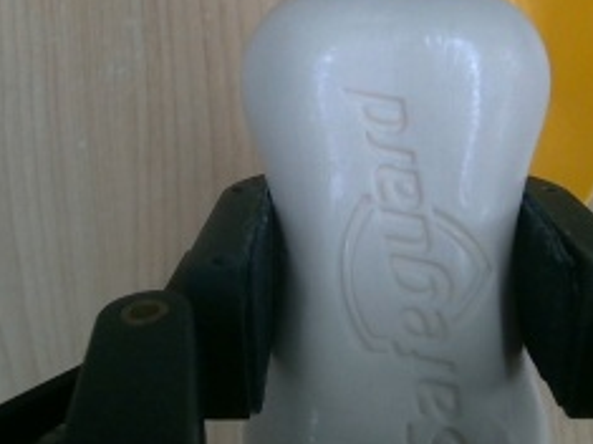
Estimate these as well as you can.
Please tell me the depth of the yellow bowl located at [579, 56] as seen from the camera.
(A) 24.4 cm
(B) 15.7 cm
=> (B) 15.7 cm
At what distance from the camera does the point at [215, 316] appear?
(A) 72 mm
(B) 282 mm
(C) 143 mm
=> (A) 72 mm
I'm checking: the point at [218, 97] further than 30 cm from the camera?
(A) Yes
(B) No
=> (B) No
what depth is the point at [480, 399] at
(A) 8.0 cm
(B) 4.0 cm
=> (A) 8.0 cm
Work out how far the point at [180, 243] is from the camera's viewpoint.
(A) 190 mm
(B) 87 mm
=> (A) 190 mm
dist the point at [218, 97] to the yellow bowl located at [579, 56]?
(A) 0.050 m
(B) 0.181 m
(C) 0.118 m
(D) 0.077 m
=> (C) 0.118 m
